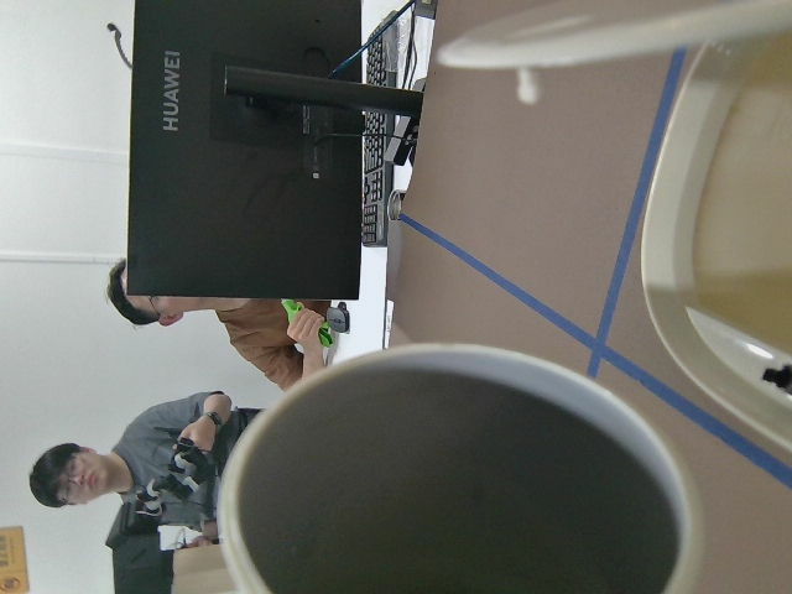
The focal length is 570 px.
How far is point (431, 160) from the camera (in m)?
0.697
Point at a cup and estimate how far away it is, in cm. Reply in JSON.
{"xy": [436, 469], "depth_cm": 17.9}
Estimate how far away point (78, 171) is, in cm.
231.6
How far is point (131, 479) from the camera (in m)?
2.020
